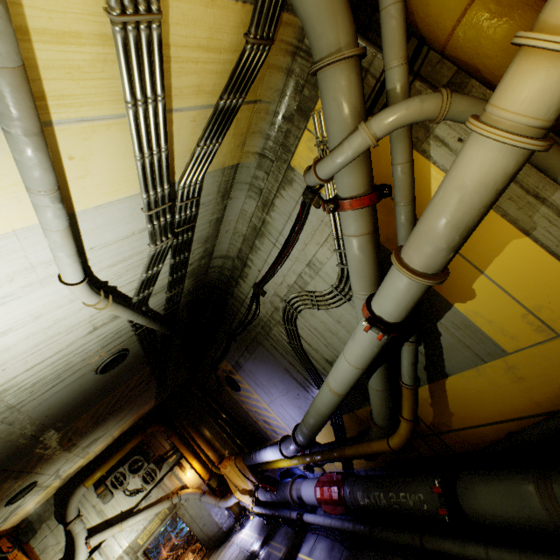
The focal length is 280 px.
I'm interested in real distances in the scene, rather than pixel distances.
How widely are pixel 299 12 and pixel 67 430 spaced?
10897 millimetres

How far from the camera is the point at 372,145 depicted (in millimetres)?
3078

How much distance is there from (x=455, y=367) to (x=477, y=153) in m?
3.79

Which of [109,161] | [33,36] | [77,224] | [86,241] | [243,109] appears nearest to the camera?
[33,36]

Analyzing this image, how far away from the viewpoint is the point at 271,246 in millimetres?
6082

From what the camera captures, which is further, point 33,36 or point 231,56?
point 231,56

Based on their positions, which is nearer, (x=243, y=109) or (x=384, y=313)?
(x=384, y=313)

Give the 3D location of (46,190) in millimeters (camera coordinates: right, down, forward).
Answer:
(-2093, -805, 2514)

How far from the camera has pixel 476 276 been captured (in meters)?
3.87

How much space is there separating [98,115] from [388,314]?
381 cm

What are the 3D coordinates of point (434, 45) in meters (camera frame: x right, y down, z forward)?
(1.63, -2.48, 2.95)

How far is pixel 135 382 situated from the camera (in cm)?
977

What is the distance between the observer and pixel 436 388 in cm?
522

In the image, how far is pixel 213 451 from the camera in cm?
1501

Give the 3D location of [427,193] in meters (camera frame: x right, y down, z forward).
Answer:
(1.97, -1.15, 3.74)

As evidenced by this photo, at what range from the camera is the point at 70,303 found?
4273 mm

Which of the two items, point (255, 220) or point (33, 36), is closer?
point (33, 36)

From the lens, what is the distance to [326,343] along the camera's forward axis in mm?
6527

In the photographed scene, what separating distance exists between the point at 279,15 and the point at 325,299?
4.38 metres

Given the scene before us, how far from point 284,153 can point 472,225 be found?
3209 mm

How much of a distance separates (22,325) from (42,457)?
7126 millimetres

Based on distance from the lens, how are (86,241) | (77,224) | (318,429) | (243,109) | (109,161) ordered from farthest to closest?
(318,429) > (243,109) > (86,241) > (77,224) > (109,161)

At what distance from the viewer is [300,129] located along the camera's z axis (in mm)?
4391
